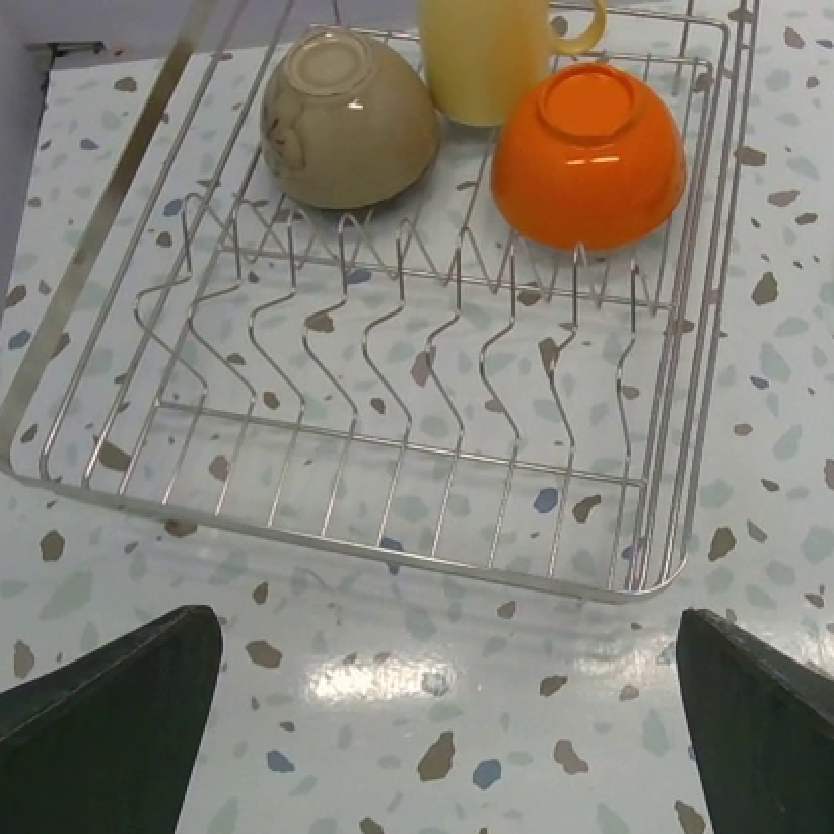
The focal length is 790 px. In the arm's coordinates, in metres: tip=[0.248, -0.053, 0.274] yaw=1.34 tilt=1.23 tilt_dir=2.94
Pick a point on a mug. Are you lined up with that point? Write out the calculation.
Mug: at (488, 49)
Going straight down, the gripper lands at: (517, 745)
Offset right in the image ~ -0.005 m
Offset up in the image ~ 0.374 m
Image right, in the arm's axes = (cos(yaw), sin(yaw)) = (cos(1.34), sin(1.34)) = (0.229, 0.973)
Image up, in the arm's axes = (-sin(yaw), cos(yaw)) = (-0.973, 0.229)
Move = offset right * image right + offset up * image up = -0.005 * (0.229, 0.973) + 0.374 * (-0.973, 0.229) = (-0.365, 0.081) m
New position = tip + move = (0.248, -0.053) + (-0.365, 0.081) = (-0.117, 0.028) m
Length of the move = sqrt((-0.365)**2 + 0.081**2) = 0.374 m
Lined up (within 0.02 m)? 0.374 >= 0.02, so no
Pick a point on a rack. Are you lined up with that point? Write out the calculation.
Rack: at (406, 386)
Going straight down, the gripper lands at: (517, 745)
Offset right in the image ~ -0.061 m
Offset up in the image ~ 0.202 m
Image right, in the arm's axes = (cos(yaw), sin(yaw)) = (cos(1.34), sin(1.34)) = (0.229, 0.973)
Image up, in the arm's axes = (-sin(yaw), cos(yaw)) = (-0.973, 0.229)
Move = offset right * image right + offset up * image up = -0.061 * (0.229, 0.973) + 0.202 * (-0.973, 0.229) = (-0.211, -0.013) m
New position = tip + move = (0.248, -0.053) + (-0.211, -0.013) = (0.037, -0.066) m
Length of the move = sqrt((-0.211)**2 + (-0.013)**2) = 0.211 m
Lined up (within 0.02 m)? 0.211 >= 0.02, so no
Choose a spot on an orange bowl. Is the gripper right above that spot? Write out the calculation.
Orange bowl: at (587, 173)
Going straight down, the gripper lands at: (517, 745)
Offset right in the image ~ 0.048 m
Offset up in the image ~ 0.287 m
Image right, in the arm's axes = (cos(yaw), sin(yaw)) = (cos(1.34), sin(1.34)) = (0.229, 0.973)
Image up, in the arm's axes = (-sin(yaw), cos(yaw)) = (-0.973, 0.229)
Move = offset right * image right + offset up * image up = 0.048 * (0.229, 0.973) + 0.287 * (-0.973, 0.229) = (-0.268, 0.112) m
New position = tip + move = (0.248, -0.053) + (-0.268, 0.112) = (-0.020, 0.059) m
Length of the move = sqrt((-0.268)**2 + 0.112**2) = 0.290 m
Lined up (within 0.02 m)? 0.290 >= 0.02, so no
